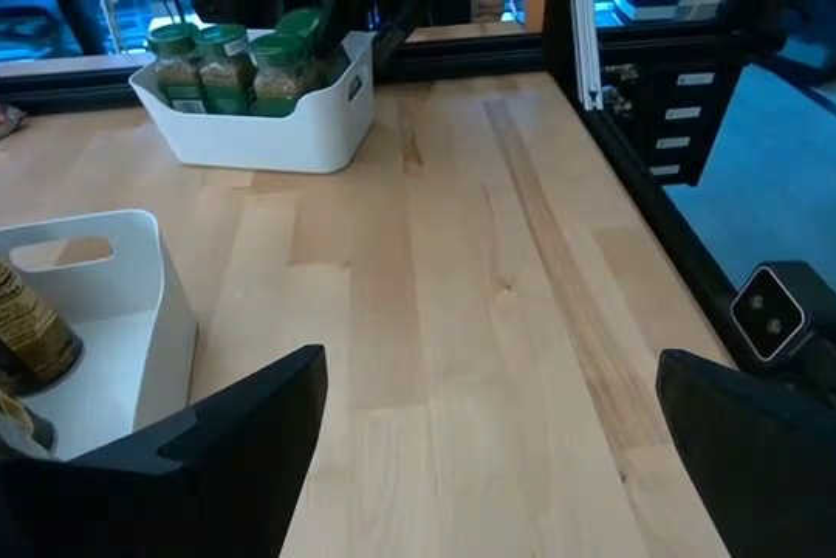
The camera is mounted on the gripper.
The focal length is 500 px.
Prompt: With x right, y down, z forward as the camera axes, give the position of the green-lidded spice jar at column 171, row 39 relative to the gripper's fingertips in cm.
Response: (-23.2, -22.4, 30.8)

